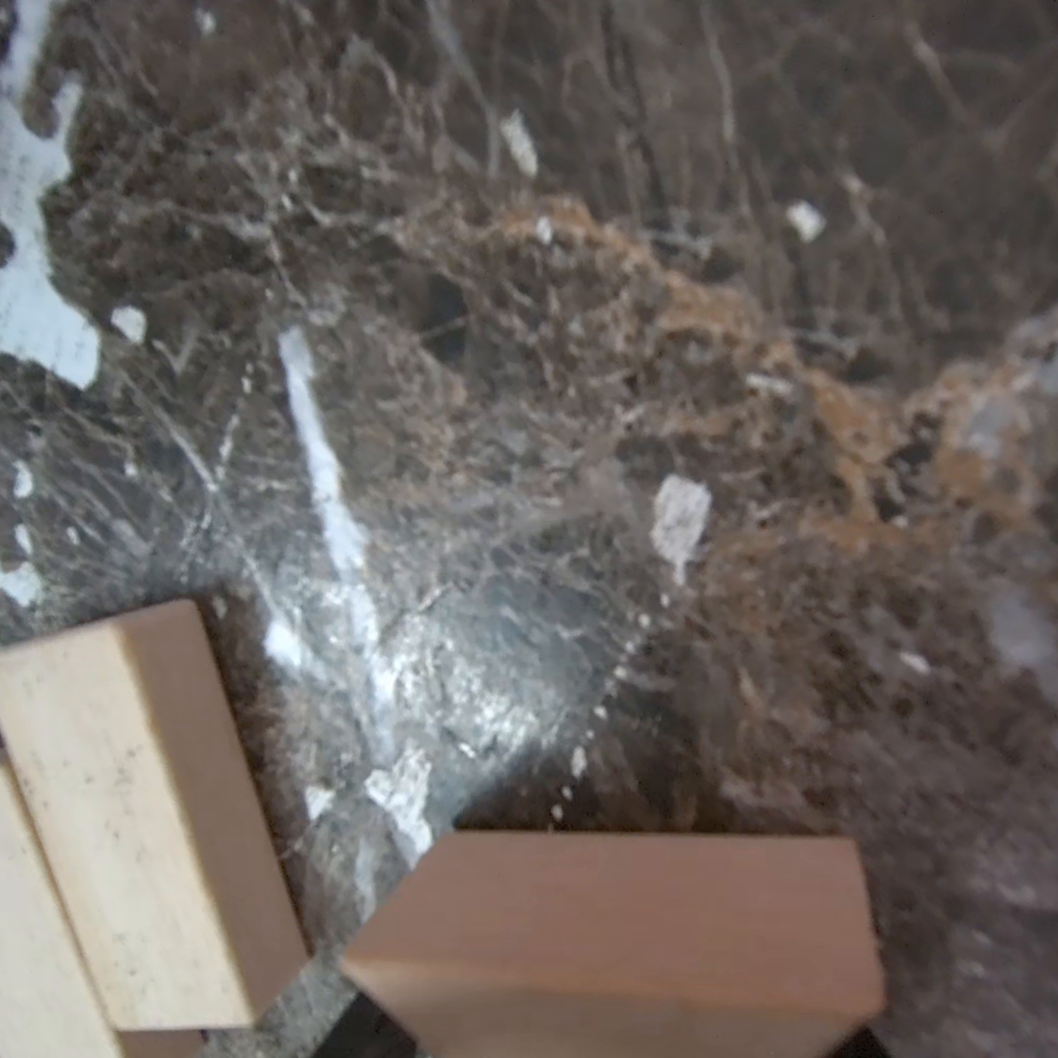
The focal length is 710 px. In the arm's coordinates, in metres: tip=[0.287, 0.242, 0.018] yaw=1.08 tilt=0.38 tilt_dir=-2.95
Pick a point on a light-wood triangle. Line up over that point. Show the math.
Light-wood triangle: at (626, 953)
Going straight down, the gripper lands at: (595, 1007)
Offset right in the image ≈ 0.007 m
Offset up in the image ≈ 0.021 m
Image right, in the arm's axes = (cos(yaw), sin(yaw)) = (cos(1.08), sin(1.08)) = (0.471, 0.882)
Image up, in the arm's axes = (-sin(yaw), cos(yaw)) = (-0.882, 0.471)
Move = offset right × image right + offset up × image up = 0.007 × (0.471, 0.882) + 0.021 × (-0.882, 0.471) = (-0.015, 0.016) m
Target = tip + move = (0.287, 0.242) + (-0.015, 0.016) = (0.272, 0.258) m
Distance to move = √((-0.015)² + 0.016²) = 0.022 m
Lined up to begin with (within 0.02 m)? 0.022 ≥ 0.02, so no
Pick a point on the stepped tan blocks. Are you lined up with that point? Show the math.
Stepped tan blocks: at (127, 812)
Going straight down, the gripper lands at: (595, 1007)
Offset right in the image ≈ -0.070 m
Offset up in the image ≈ 0.020 m
Image right, in the arm's axes = (cos(yaw), sin(yaw)) = (cos(1.08), sin(1.08)) = (0.471, 0.882)
Image up, in the arm's axes = (-sin(yaw), cos(yaw)) = (-0.882, 0.471)
Move = offset right × image right + offset up × image up = -0.070 × (0.471, 0.882) + 0.020 × (-0.882, 0.471) = (-0.051, -0.052) m
Target = tip + move = (0.287, 0.242) + (-0.051, -0.052) = (0.236, 0.190) m
Distance to move = √((-0.051)² + (-0.052)²) = 0.073 m
Lined up (within 0.02 m)? 0.073 ≥ 0.02, so no
